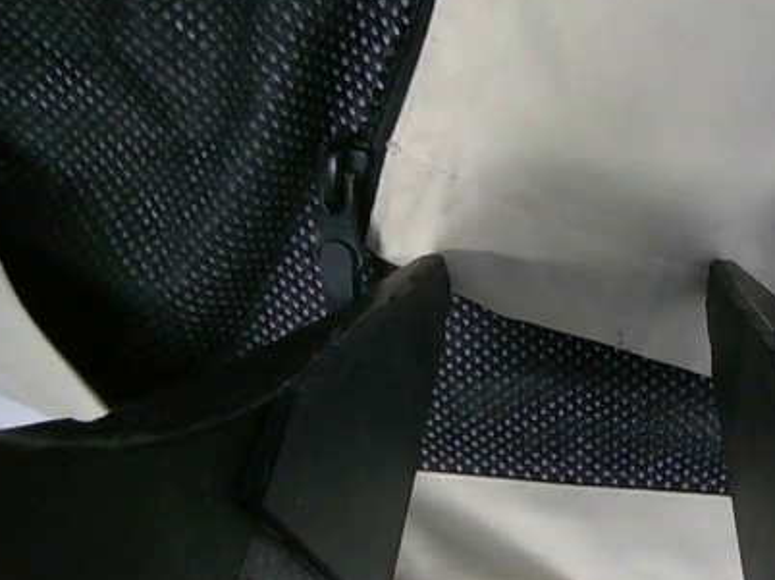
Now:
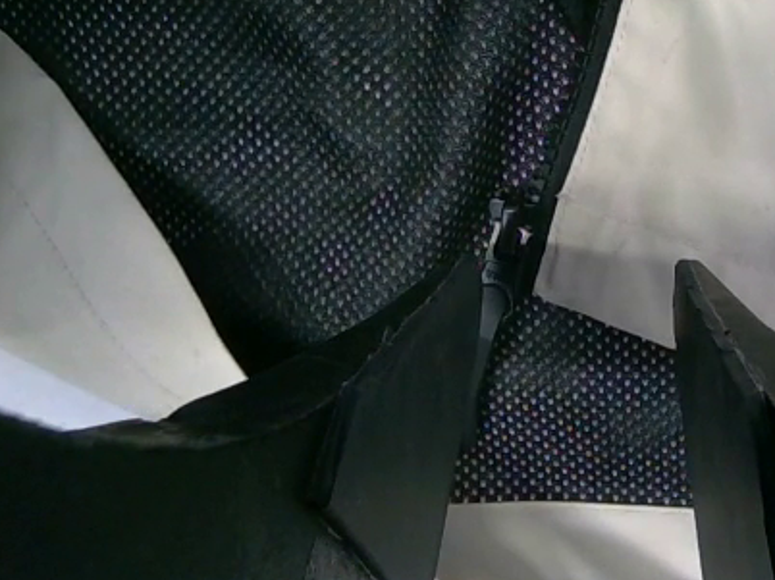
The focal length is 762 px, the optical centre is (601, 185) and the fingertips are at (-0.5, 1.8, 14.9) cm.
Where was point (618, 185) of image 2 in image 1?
[449, 137]
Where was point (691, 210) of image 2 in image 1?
[525, 169]
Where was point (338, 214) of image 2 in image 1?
[155, 163]
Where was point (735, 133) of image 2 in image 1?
[569, 86]
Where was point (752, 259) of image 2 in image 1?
[592, 223]
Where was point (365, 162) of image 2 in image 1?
[180, 108]
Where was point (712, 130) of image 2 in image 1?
[545, 80]
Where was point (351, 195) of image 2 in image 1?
[169, 143]
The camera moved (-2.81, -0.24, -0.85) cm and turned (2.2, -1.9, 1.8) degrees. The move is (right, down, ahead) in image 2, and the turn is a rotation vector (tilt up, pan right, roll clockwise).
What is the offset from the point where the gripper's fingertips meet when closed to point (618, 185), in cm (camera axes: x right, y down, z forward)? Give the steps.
Match in image 1: (449, 137)
Lens distortion: small
Corrected for the turn = (449, 137) rotated by (-2.2, 1.9, -1.8) degrees = (474, 171)
Disparity in x = 474 − 618 = -144 px
Pixels from centre = 474 − 601 = -127 px
Depth = (focal length × move right − pixels from centre × move ahead) ÷ disparity = (762 × (-2.81) − (-127) × (-0.85)) ÷ (-144) = (-2141.22 − 107.95) ÷ (-144) = -2249.17 ÷ (-144) = 15.6 cm
Right of the camera = (x − centre x) × depth ÷ focal length = (618 − 601) × 15.6 ÷ 762 = 0.3 cm
Down from the camera = (y − centre y) × depth ÷ focal length = (185 − 185) × 15.6 ÷ 762 = 0.0 cm
From the fingertips = (right, down, depth) − fingertips = (0.3, 0.0, 15.6) − (-0.5, 1.8, 14.9) = (0.8, -1.8, 0.7) cm
Between the fingers? no
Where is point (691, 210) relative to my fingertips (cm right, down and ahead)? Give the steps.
Match in image 1: (525, 169)
Lens distortion: small
Corrected for the turn = (525, 169) rotated by (-2.2, 1.9, -1.8) degrees = (550, 200)
Disparity in x = 550 − 691 = -141 px
Pixels from centre = 550 − 601 = -51 px
Depth = (focal length × move right − pixels from centre × move ahead) ÷ disparity = (762 × (-2.81) − (-51) × (-0.85)) ÷ (-141) = (-2141.22 − 43.35) ÷ (-141) = -2184.57 ÷ (-141) = 15.5 cm
Right of the camera = (x − centre x) × depth ÷ focal length = (691 − 601) × 15.5 ÷ 762 = 1.8 cm
Down from the camera = (y − centre y) × depth ÷ focal length = (210 − 185) × 15.5 ÷ 762 = 0.5 cm
From the fingertips = (right, down, depth) − fingertips = (1.8, 0.5, 15.5) − (-0.5, 1.8, 14.9) = (2.3, -1.3, 0.6) cm
Between the fingers? maybe
